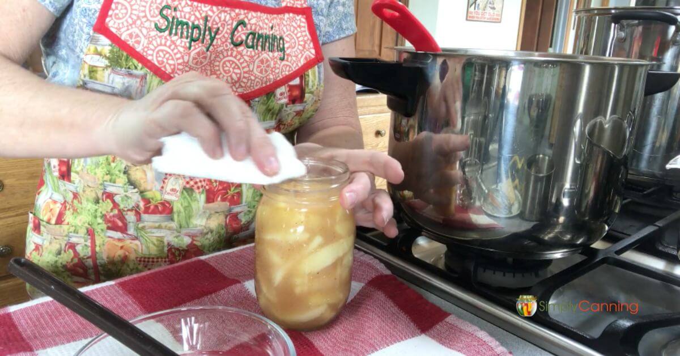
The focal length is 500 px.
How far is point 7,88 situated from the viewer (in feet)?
1.46

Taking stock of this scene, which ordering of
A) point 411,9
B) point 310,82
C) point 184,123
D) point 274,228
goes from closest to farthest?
point 184,123, point 274,228, point 310,82, point 411,9

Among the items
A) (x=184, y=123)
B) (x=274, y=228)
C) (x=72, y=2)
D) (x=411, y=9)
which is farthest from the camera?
(x=411, y=9)

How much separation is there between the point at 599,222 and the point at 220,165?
36cm

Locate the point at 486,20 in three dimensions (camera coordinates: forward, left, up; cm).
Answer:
(247, -73, 79)

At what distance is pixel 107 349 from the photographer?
0.35 metres

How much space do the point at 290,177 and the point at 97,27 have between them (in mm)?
306

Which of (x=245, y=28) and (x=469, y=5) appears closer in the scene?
(x=245, y=28)

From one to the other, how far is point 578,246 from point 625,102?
143mm

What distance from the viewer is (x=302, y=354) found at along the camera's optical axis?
40 centimetres

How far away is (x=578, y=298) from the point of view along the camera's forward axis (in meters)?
0.51

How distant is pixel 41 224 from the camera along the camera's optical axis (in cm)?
63

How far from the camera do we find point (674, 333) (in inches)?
17.4

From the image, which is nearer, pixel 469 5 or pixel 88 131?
pixel 88 131

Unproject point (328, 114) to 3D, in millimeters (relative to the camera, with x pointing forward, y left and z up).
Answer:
(759, 18, 97)

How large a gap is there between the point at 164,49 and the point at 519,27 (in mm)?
2521

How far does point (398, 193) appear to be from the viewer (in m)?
0.53

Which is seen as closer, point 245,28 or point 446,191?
point 446,191

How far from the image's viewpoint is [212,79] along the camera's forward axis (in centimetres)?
35

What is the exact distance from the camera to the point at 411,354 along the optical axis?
41 cm

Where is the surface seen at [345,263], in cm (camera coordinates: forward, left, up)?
(43, 0, -7)

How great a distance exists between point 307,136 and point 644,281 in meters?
0.48

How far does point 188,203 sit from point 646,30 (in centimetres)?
73
